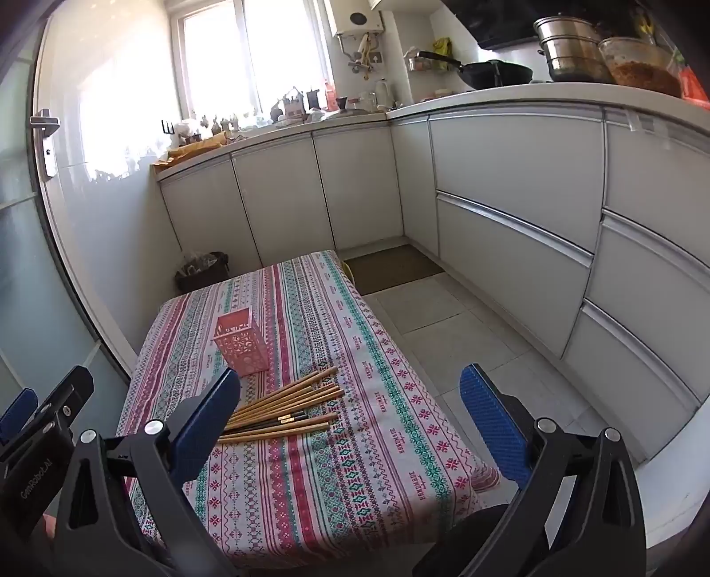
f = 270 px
the point at [548, 183] depth - 50.0 cm
3D dist the point at [240, 339] to the point at [307, 252] - 107.3 cm
farther one between the point at [483, 121] and the point at [562, 239] - The point at [483, 121]
